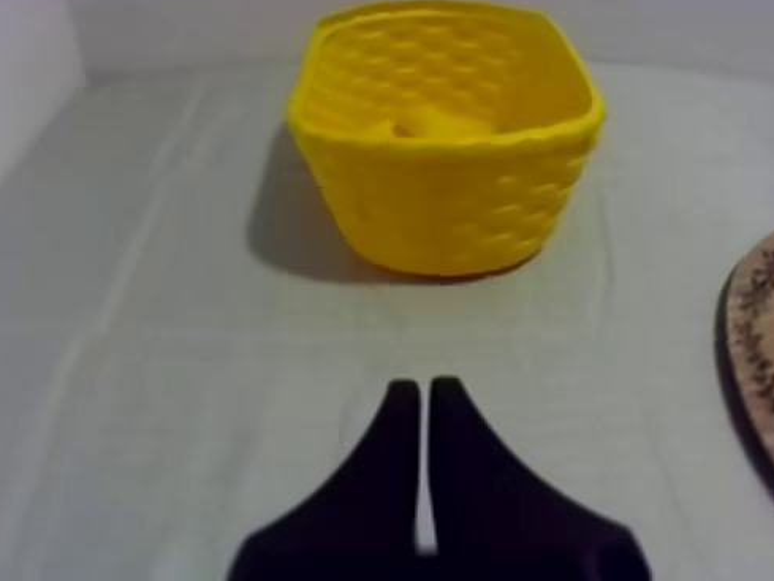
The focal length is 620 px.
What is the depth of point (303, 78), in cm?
36.8
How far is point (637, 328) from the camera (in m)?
0.362
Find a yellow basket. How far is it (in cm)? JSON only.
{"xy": [445, 105], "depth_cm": 51.7}
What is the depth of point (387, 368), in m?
0.335
